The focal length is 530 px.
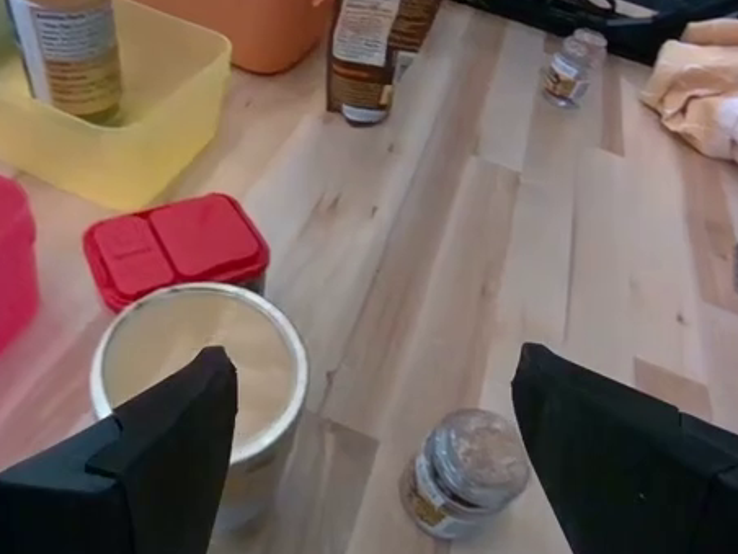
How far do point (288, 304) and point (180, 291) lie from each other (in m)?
0.148

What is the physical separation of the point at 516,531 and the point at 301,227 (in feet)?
0.690

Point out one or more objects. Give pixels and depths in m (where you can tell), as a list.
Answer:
- small glass jar (467, 474)
- red tin (177, 245): 0.205 m
- tan cylinder (160, 339): 0.147 m

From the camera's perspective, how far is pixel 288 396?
14.5 centimetres

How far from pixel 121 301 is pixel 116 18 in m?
0.271

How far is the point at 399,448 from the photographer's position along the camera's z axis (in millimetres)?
263

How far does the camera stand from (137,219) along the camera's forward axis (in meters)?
0.208

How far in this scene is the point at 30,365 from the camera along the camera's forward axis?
0.241 metres

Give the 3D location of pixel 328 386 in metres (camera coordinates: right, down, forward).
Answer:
(-0.022, 0.057, 0.275)

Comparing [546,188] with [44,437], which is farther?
[546,188]

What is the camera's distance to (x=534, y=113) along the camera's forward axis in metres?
0.511

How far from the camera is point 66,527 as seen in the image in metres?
0.046

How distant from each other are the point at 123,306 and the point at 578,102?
48.9cm

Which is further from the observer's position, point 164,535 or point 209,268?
point 209,268

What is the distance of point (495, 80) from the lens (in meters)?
0.537

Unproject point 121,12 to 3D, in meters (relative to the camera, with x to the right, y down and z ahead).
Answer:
(-0.172, -0.184, 0.353)

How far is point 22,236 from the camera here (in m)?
0.220

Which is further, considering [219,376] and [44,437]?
[44,437]
